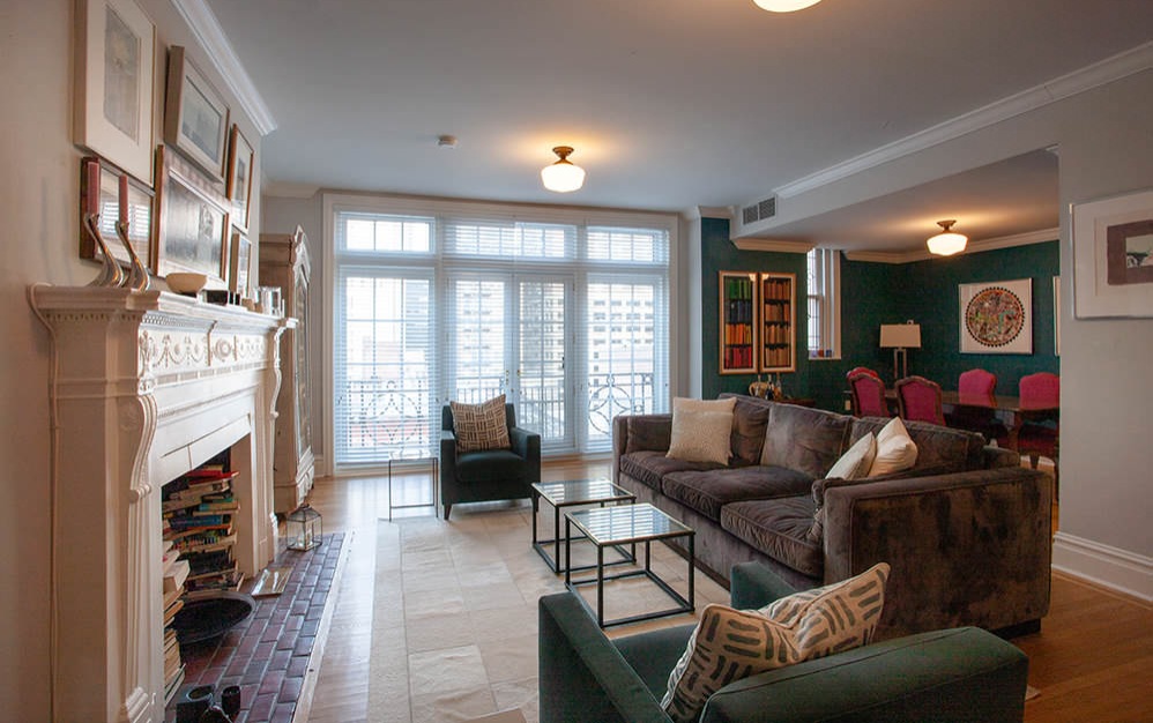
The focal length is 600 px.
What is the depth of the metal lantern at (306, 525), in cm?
365.6
